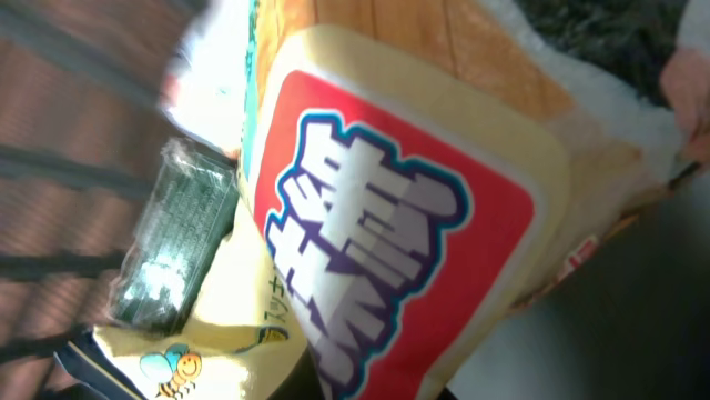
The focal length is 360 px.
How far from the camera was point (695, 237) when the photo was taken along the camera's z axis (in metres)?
0.152

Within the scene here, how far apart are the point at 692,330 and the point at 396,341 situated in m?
0.159

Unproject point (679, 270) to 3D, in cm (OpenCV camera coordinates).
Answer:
(13.7, 3.0, 15.2)

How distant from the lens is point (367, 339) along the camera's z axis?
0.212ft

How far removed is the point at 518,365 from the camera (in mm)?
157

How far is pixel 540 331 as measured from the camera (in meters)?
0.157

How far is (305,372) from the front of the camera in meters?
0.062

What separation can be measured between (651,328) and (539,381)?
52mm

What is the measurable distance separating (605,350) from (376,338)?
5.57 inches

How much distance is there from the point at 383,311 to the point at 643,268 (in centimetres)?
14.9

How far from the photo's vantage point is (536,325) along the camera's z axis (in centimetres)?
15.7

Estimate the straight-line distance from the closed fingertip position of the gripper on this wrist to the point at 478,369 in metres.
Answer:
0.093

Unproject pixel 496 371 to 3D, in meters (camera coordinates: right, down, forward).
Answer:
(0.061, 0.075, 0.158)

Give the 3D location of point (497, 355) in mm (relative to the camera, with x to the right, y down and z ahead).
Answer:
(62, 68, 158)

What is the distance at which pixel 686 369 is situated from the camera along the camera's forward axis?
146mm

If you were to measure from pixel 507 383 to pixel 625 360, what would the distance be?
1.96 inches

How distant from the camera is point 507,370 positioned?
0.516 feet

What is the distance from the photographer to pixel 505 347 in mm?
158
